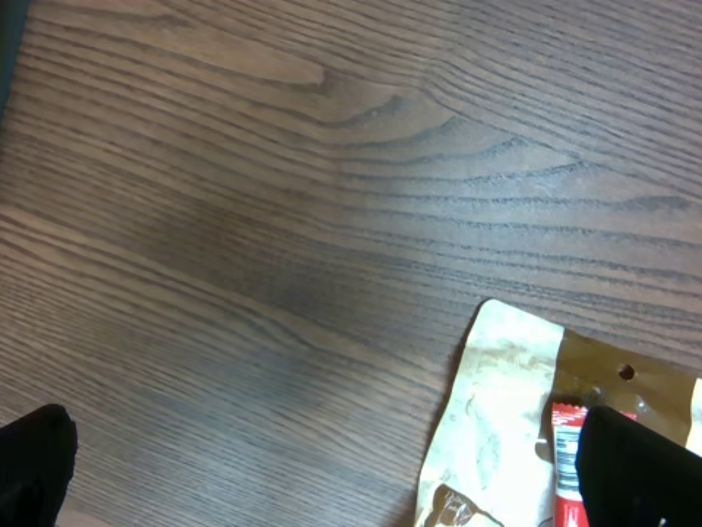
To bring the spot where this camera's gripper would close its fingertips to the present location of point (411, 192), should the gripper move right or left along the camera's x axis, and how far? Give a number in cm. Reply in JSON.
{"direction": "right", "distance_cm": 3.7}

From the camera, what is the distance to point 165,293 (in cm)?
25.3

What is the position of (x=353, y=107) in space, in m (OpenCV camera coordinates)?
(0.001, -0.077, 0.237)

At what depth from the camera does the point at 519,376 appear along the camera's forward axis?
0.820 ft

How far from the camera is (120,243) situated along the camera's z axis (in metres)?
0.250

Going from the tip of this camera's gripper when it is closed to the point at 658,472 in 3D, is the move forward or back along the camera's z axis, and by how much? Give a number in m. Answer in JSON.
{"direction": "back", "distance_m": 0.022}

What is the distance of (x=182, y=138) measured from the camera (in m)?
0.241

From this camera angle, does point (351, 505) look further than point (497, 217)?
Yes

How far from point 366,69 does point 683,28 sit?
0.147 meters

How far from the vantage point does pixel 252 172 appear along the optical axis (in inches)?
9.54

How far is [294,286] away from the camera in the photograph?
0.250 meters

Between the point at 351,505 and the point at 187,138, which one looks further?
the point at 351,505

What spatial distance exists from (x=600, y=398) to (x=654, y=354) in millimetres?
36

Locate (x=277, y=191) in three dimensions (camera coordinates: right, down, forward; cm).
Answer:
(-3.8, -3.7, 24.3)

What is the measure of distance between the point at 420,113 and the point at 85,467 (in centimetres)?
27.5

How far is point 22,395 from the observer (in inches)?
10.42

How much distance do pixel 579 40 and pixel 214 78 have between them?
0.583 feet

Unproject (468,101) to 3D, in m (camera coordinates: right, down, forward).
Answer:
(0.057, -0.079, 0.235)

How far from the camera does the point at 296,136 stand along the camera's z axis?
0.239 m

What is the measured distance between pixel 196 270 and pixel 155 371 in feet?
0.208

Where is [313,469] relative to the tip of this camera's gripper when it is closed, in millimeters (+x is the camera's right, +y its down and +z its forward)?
(-14, 81, 169)

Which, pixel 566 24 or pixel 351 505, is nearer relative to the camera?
pixel 566 24

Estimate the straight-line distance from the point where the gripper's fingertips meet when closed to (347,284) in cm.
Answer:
15.6

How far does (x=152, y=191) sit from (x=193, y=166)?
2.6 cm

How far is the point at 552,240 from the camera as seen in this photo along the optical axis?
0.797 feet
